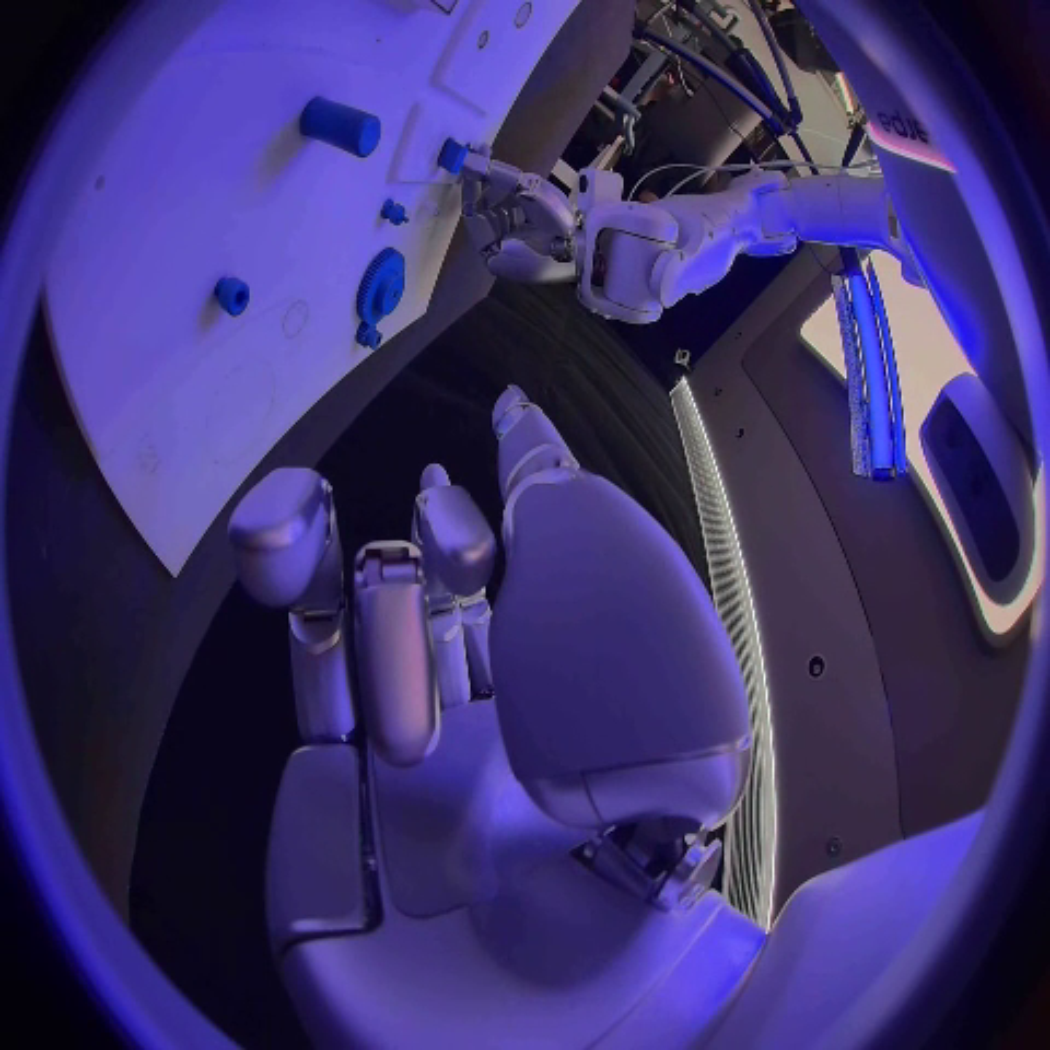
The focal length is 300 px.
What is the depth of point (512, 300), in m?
1.463
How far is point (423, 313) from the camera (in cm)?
39.1
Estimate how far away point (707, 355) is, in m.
2.512
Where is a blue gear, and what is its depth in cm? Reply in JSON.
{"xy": [381, 289], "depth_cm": 21.3}
